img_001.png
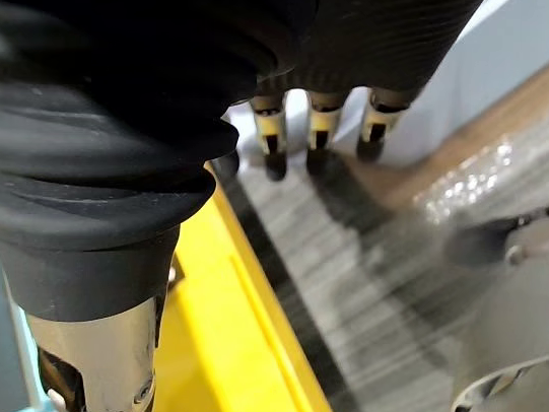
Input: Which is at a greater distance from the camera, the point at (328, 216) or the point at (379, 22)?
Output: The point at (328, 216) lies farther out.
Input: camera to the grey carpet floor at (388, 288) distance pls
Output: About 56.3 cm.
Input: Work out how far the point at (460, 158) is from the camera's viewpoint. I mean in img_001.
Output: The point at (460, 158) sits about 52.9 cm away.
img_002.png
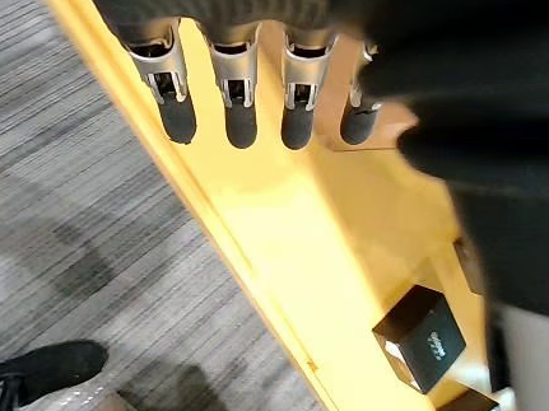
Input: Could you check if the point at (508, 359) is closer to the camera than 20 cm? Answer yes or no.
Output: Yes
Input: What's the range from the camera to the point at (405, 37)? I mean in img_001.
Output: 8.0 cm.
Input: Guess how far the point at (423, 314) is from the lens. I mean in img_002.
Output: That's 50.0 cm.
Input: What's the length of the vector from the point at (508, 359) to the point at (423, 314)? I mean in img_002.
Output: Looks like 42.8 cm.
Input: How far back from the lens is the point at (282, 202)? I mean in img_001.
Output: Its depth is about 66.9 cm.
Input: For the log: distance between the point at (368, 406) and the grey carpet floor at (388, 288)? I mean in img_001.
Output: Estimated: 22.3 cm.
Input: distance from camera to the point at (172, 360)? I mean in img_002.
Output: The depth is 63.4 cm.
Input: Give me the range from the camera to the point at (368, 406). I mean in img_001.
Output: The camera is 56.3 cm from the point at (368, 406).
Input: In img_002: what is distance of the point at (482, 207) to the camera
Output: 7.2 cm from the camera.
